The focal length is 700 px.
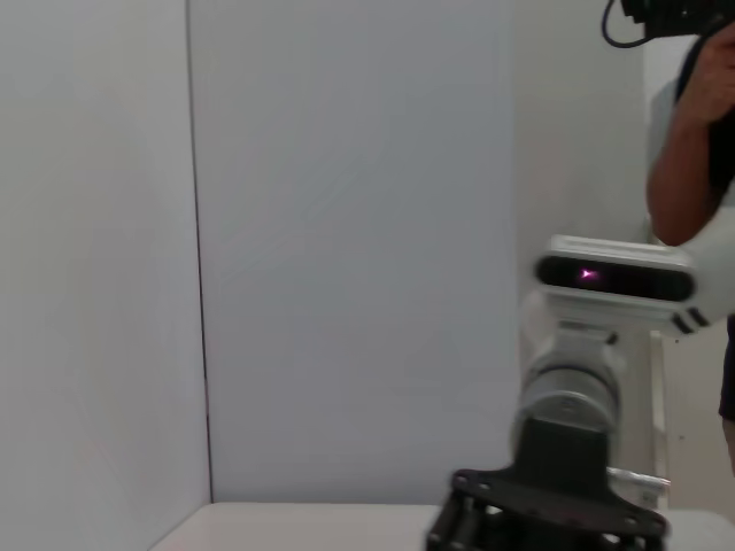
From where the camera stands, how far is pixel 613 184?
1.256 m

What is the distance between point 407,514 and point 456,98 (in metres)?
0.489

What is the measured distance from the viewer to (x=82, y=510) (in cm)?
64.1

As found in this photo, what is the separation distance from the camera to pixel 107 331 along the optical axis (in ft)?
2.256

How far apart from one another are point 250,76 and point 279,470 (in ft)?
1.623

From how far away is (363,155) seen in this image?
2.786ft

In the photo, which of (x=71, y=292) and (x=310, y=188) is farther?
(x=310, y=188)

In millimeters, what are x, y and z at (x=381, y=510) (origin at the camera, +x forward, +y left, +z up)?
(827, -26, -273)

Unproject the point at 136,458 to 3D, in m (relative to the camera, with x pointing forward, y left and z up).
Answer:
(0.728, 0.231, -0.186)

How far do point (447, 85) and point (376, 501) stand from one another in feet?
1.689

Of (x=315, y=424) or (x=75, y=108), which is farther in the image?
(x=315, y=424)

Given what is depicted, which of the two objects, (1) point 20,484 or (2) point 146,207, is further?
(2) point 146,207

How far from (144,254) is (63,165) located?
0.483ft

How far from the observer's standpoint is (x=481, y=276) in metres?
0.838

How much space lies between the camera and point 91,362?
2.169 ft

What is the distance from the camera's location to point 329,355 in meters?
0.872

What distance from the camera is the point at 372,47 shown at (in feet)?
2.747
